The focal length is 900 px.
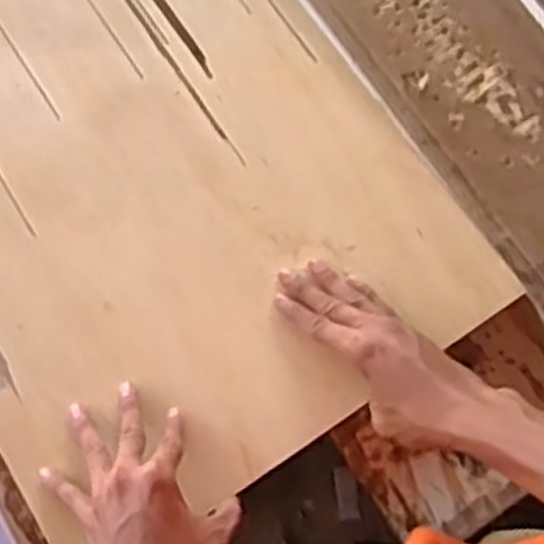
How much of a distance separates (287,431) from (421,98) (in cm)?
30.5

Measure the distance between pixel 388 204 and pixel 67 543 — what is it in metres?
0.357

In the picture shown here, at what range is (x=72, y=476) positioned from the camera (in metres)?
0.686

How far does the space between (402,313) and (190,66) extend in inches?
10.84

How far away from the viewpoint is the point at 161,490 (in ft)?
2.009

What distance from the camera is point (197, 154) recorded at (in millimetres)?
747

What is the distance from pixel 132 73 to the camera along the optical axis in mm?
762

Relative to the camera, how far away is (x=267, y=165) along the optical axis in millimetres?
746

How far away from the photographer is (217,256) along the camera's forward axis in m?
0.729

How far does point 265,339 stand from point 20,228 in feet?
0.727

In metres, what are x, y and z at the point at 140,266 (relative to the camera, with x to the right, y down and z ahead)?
(-0.108, -0.005, 0.731)

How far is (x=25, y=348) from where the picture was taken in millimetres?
712

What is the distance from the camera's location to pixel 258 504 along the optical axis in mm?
1504

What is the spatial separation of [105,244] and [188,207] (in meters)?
0.074

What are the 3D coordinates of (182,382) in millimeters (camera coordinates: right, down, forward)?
(-71, 84, 710)

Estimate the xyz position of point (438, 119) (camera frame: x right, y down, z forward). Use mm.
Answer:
(142, -132, 774)

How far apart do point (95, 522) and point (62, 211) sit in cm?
25.3

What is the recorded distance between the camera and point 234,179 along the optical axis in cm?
74.1
